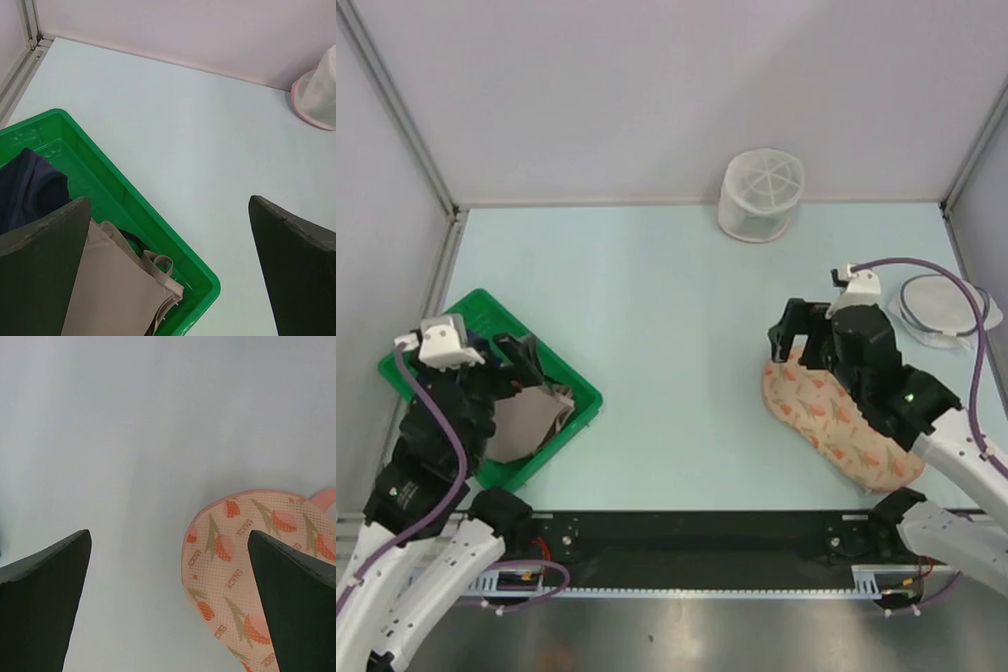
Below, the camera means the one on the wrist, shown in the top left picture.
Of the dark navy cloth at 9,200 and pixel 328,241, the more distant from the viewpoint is the dark navy cloth at 9,200.
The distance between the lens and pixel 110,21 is sixty-one centimetres.
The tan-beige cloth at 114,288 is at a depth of thirty centimetres.
